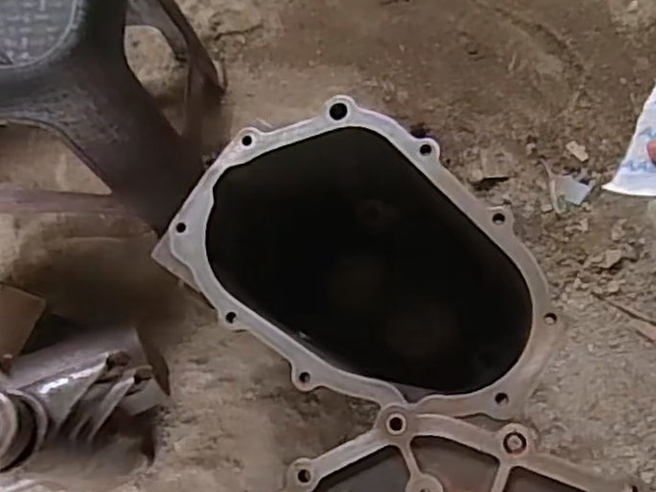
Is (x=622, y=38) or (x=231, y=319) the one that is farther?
(x=622, y=38)

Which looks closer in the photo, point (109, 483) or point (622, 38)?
point (109, 483)

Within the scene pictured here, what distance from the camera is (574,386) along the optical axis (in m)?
0.658

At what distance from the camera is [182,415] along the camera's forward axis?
0.695 metres

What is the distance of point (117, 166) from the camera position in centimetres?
60.2

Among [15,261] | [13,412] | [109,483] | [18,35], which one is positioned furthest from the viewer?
[15,261]

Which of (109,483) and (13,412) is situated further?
(109,483)

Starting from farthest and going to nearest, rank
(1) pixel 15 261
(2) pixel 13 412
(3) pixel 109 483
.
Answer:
(1) pixel 15 261 > (3) pixel 109 483 > (2) pixel 13 412

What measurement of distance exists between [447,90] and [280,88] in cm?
18.4

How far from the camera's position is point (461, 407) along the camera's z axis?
443mm

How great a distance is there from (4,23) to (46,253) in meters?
0.305

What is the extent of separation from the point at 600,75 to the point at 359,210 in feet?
1.166

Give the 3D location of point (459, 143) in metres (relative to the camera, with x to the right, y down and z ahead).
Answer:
(0.143, -0.110, 0.748)

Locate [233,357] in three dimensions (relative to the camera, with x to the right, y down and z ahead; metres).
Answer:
(-0.093, 0.112, 0.704)

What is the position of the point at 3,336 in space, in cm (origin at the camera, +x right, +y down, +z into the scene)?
(-29.7, 8.4, 65.9)

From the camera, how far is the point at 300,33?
79.4cm

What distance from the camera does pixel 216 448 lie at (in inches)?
26.53

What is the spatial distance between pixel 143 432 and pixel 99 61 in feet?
1.186

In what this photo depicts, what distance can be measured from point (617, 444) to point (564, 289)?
15.5 cm

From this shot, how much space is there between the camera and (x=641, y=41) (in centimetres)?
75.8

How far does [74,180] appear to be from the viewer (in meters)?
0.777

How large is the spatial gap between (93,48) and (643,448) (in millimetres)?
582

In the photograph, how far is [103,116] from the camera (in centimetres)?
55.0
